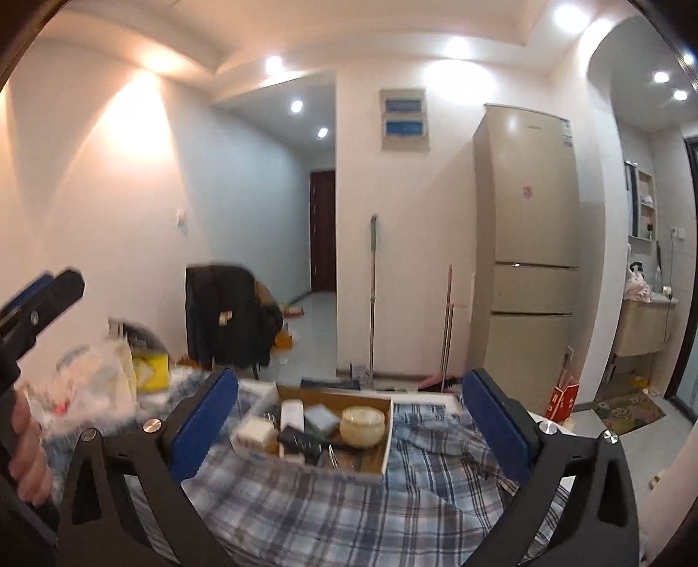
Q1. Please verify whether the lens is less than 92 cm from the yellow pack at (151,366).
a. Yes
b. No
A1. a.

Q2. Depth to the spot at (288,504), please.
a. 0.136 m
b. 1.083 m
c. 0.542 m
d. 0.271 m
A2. d.

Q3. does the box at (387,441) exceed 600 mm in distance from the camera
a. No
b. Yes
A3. a.

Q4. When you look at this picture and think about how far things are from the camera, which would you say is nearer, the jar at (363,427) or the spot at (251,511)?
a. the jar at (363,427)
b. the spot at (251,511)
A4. b.

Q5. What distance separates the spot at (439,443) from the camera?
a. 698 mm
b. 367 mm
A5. b.

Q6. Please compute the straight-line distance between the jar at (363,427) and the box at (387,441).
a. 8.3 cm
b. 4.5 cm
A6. b.

